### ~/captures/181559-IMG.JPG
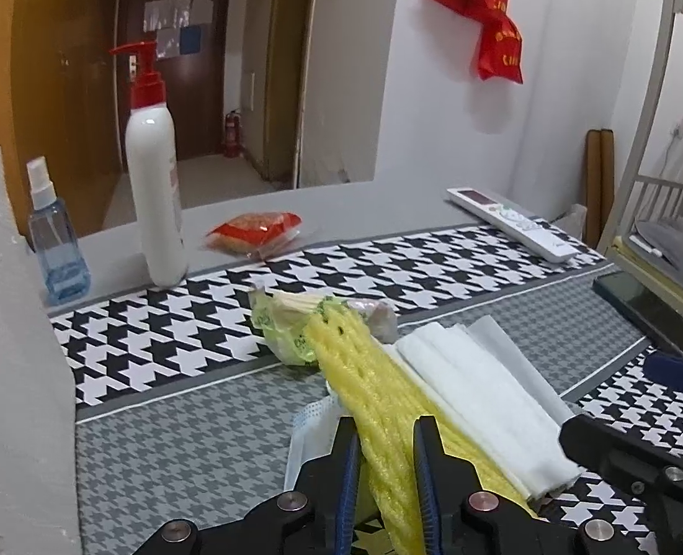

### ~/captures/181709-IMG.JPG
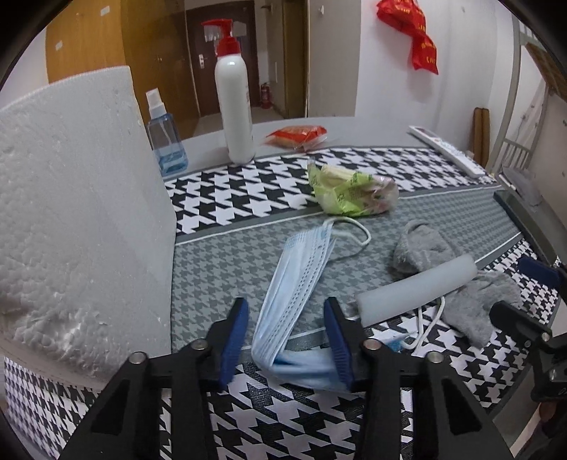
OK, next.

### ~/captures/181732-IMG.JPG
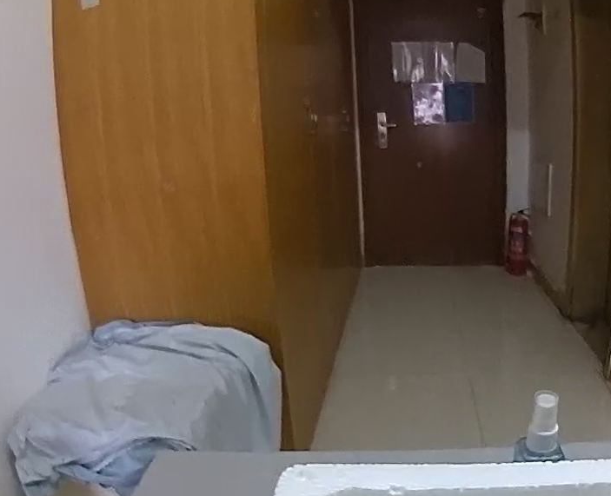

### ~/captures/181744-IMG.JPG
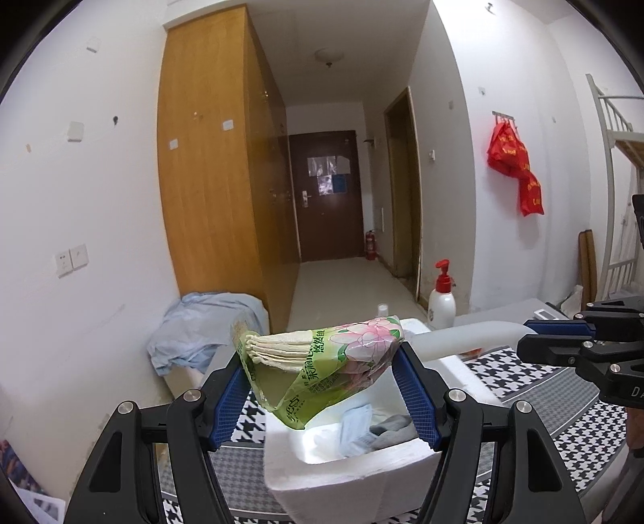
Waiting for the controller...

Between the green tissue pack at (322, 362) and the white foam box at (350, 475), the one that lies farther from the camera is the white foam box.
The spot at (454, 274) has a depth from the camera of 157 cm.
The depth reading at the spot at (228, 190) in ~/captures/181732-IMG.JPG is 136 cm.
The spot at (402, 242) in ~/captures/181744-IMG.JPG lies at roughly 279 cm from the camera.
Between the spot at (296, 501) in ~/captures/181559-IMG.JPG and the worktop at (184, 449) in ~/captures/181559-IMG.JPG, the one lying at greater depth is the worktop at (184, 449) in ~/captures/181559-IMG.JPG.
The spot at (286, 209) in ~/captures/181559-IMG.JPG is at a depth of 44 cm.
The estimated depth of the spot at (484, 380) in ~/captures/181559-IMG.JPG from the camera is 18 cm.
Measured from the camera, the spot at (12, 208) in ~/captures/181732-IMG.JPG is 119 cm away.
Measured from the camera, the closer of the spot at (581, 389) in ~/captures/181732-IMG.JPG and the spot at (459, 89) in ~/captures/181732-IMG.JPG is the spot at (581, 389) in ~/captures/181732-IMG.JPG.
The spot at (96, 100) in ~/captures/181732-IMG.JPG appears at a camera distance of 135 cm.
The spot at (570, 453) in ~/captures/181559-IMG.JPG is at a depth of 11 cm.
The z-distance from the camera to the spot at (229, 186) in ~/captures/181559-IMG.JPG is 272 cm.
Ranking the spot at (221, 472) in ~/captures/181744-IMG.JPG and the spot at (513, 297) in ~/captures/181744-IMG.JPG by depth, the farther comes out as the spot at (513, 297) in ~/captures/181744-IMG.JPG.
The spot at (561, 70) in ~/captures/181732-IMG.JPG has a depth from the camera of 267 cm.
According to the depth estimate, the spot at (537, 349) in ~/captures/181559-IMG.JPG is 25 cm from the camera.
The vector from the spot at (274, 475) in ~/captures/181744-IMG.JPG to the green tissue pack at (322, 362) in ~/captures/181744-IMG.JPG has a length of 9 cm.
